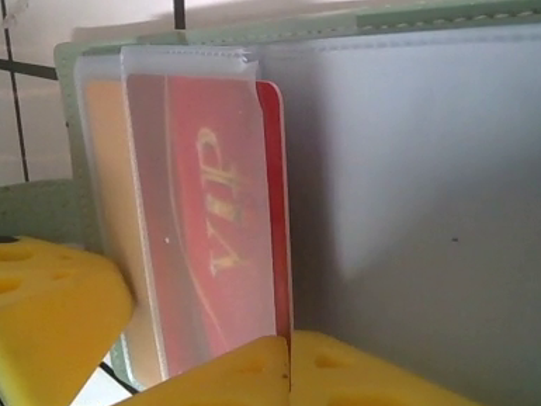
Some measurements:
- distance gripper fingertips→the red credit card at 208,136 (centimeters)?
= 4.2
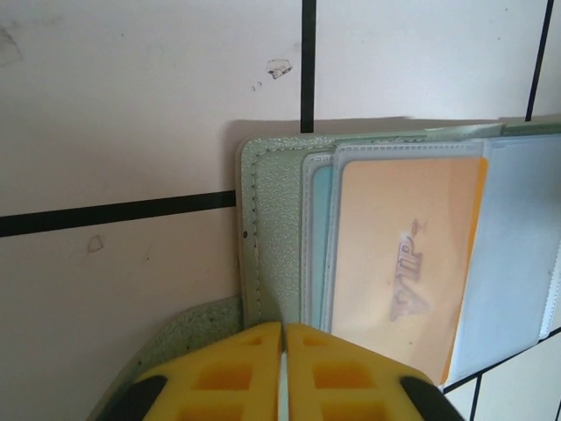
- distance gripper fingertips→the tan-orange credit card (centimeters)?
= 5.2
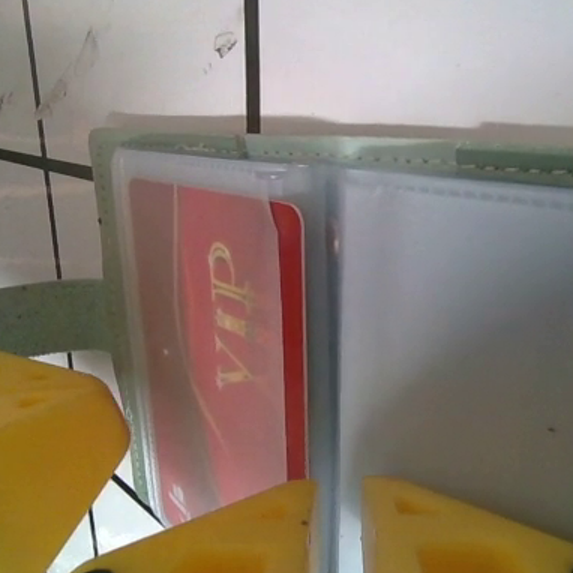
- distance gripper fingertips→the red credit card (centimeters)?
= 4.6
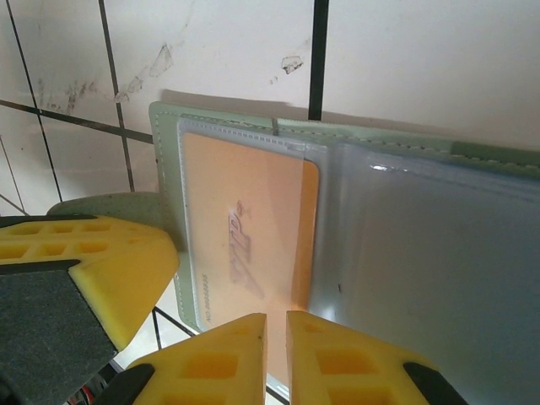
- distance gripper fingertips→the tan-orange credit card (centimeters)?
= 3.9
